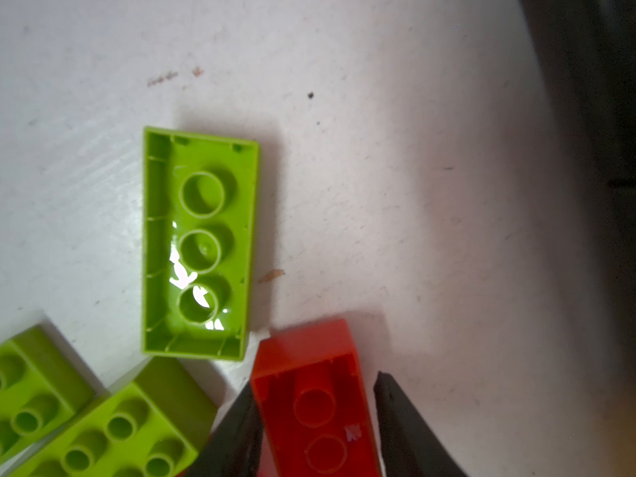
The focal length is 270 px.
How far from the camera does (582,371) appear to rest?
4.39 inches

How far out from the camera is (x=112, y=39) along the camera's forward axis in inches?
3.21

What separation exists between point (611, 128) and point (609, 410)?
0.12 metres

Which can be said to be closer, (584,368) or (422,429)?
(422,429)

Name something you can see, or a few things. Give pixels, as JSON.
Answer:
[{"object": "red brick", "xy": [313, 412]}]

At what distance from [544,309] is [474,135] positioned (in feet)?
0.23

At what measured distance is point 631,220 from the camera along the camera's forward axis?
7.1 cm

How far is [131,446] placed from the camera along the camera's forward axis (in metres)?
0.08

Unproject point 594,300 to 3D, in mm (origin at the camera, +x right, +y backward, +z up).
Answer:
(109, -107, -23)

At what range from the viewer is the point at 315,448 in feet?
0.27

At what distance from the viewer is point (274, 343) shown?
92 mm

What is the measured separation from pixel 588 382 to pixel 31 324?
217 mm

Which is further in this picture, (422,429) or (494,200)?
(494,200)

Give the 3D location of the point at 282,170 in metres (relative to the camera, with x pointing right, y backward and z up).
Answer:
(-0.012, -0.091, 0.022)

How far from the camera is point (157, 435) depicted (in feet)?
0.27

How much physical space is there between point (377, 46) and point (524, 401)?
14.1cm

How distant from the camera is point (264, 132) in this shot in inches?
3.50

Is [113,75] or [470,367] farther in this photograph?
[470,367]
